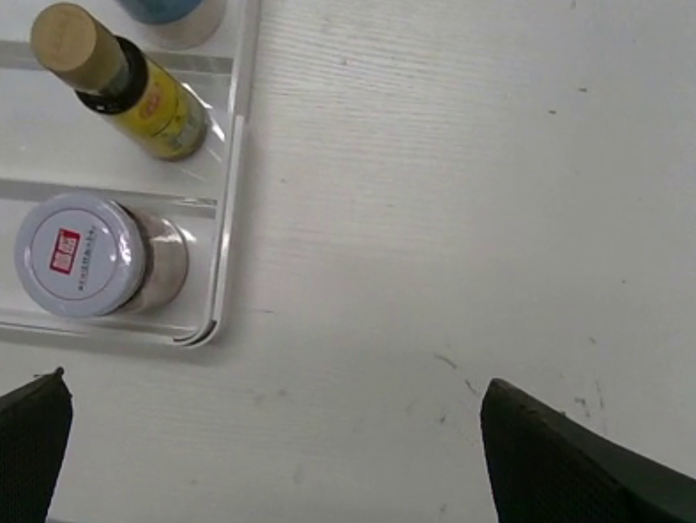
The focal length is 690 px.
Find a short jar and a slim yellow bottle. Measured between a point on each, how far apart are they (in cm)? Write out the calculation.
Short jar: at (96, 258), depth ~ 33.0 cm
Slim yellow bottle: at (119, 83), depth ~ 30.2 cm
Difference across the image ~ 7.7 cm
Depth difference = 33.0 - 30.2 = 2.8 cm
Distance = sqrt(difference across the image**2 + depth difference**2) = sqrt(7.7**2 + 2.8**2) = 8.2 cm
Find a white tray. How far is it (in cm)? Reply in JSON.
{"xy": [9, 140], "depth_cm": 43.1}
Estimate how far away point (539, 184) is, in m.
0.412
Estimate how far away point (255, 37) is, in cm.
41.3
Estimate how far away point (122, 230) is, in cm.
32.9
